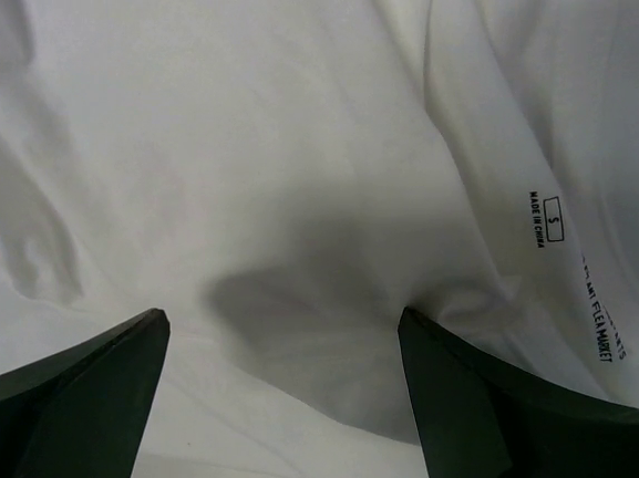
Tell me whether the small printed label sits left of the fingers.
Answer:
No
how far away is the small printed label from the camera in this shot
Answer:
It's 11.3 cm away.
